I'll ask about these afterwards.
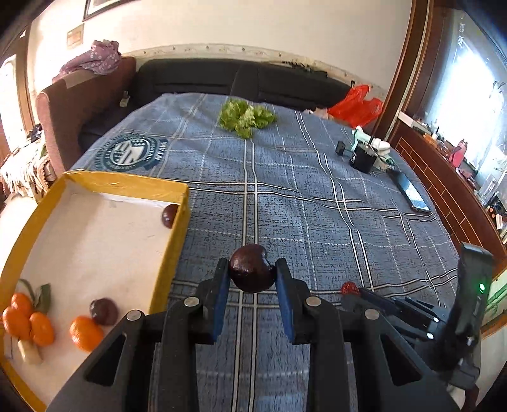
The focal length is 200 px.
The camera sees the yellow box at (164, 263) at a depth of 14.8 centimeters.
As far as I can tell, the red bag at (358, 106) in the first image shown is 90.1 centimeters from the camera.
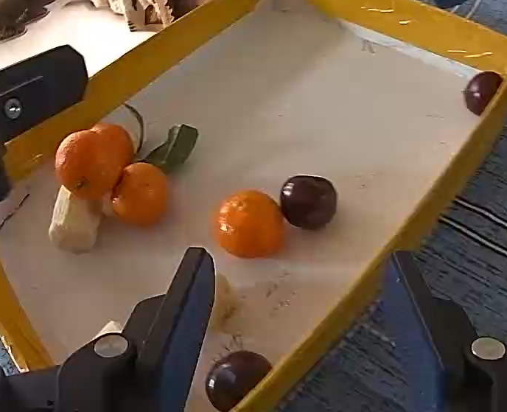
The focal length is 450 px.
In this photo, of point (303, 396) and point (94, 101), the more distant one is point (94, 101).
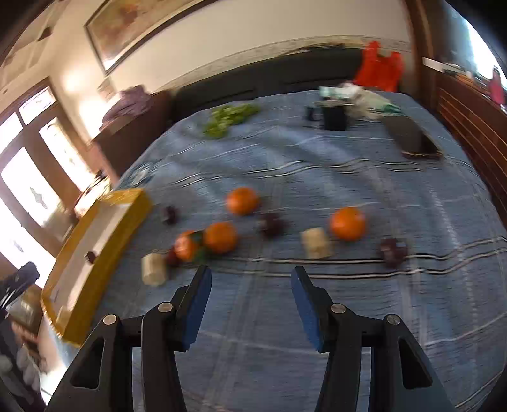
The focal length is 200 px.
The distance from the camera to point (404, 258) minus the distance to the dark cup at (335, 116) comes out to -17.6 centimeters.
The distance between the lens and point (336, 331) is 5.9 centimeters.
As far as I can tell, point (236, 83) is 130.2 centimeters from the camera.
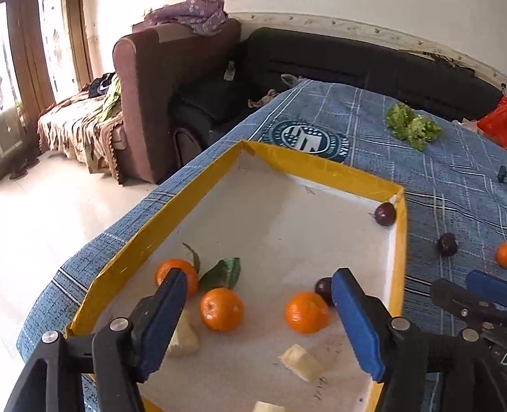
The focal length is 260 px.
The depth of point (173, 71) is 117.8 centimeters.
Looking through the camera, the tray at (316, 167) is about 31.9 centimeters away.
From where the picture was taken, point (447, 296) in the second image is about 19.6 centimeters away.
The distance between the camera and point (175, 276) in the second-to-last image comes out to 20.9 centimeters.
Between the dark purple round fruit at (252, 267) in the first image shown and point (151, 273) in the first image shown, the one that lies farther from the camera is point (151, 273) in the first image shown.
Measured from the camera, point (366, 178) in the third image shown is 22.1 centimeters away.
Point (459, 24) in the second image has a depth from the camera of 25.4 centimeters.
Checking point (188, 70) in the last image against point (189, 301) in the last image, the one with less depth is point (189, 301) in the last image.
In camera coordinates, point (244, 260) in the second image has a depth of 23.0 centimeters.
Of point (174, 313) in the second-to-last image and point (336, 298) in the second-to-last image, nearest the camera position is point (174, 313) in the second-to-last image.
